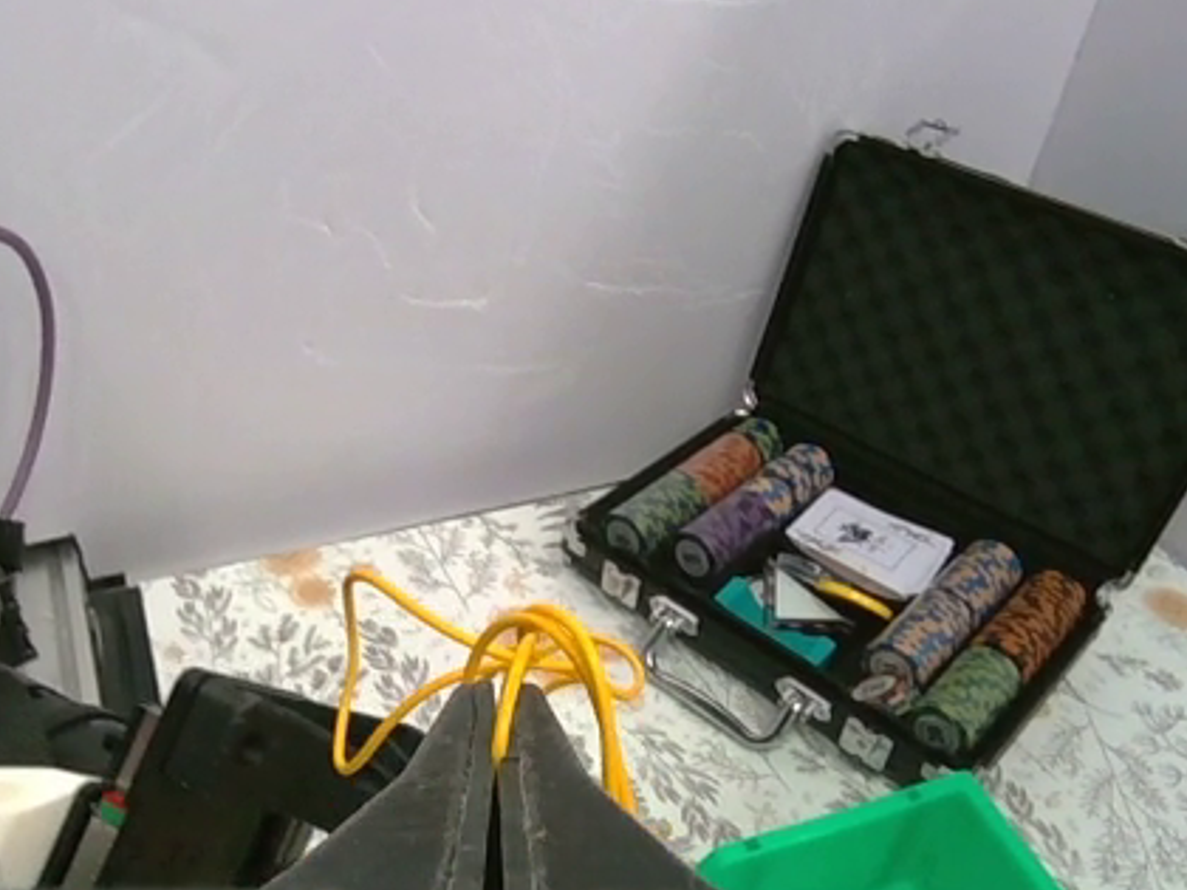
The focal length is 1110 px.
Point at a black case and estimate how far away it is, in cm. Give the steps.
Pixel: (1013, 368)
Edge pixels: (733, 730), (1080, 211)
Apparent size = √((1080 - 733)² + (730 - 211)²) = 624 px
Real size ≈ 37.8 cm
Depth = focal length · real size / apparent size = 1110 · 37.8 / 624 = 67.2 cm
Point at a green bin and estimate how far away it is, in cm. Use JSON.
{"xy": [934, 843], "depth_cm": 55.9}
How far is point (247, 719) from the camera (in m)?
0.226
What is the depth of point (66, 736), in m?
0.274
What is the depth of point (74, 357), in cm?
66.3
